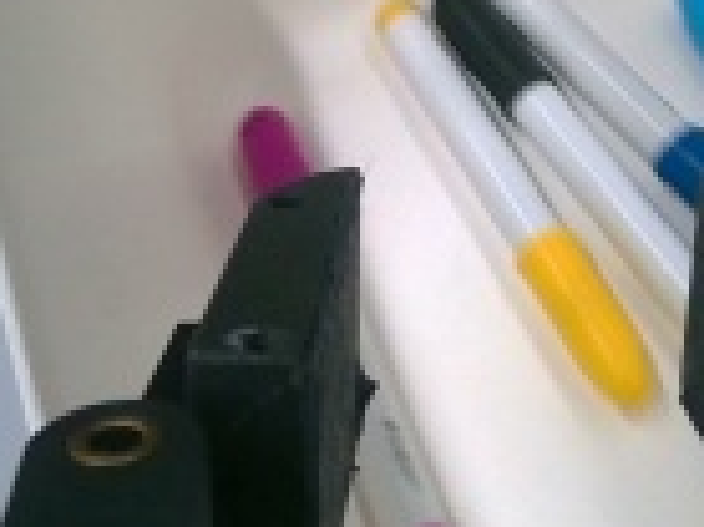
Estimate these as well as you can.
Query: camera to point (x=164, y=271) distance pls
Result: The depth is 22.4 cm.
Query: What's the spatial distance between point (x=402, y=235) and the pink marker at (x=402, y=488)?
Result: Straight line: 7.0 cm.
Query: Tell me how far it is between point (x=210, y=73) and point (x=164, y=266).
Result: Just about 9.3 cm.
Query: how far away is the pink marker at (x=402, y=488) from the camera in this shot
Result: It's about 26.6 cm away.
